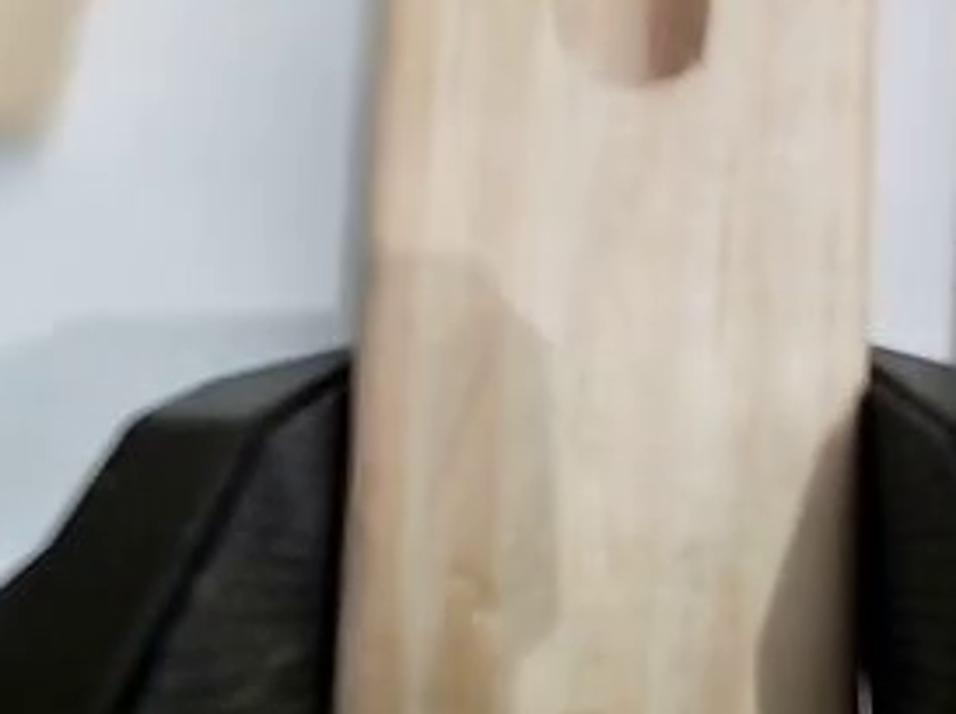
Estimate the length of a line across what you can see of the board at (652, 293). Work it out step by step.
Physical span: about 3.9 cm
Endpoints: (370, 289), (867, 297)
Span in the image = sqrt((867 - 370)^2 + (297 - 289)^2) = 497 px
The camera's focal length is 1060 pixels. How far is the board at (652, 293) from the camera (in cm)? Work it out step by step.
Depth = focal length * physical span / span in the image = 1060 * 3.9 / 497 = 8.3 cm
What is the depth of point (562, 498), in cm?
7.9
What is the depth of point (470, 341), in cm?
8.1
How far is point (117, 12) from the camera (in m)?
0.11
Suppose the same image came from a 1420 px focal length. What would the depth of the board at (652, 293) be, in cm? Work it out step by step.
Depth = focal length * physical span / span in the image = 1420 * 3.9 / 497 = 11.1 cm
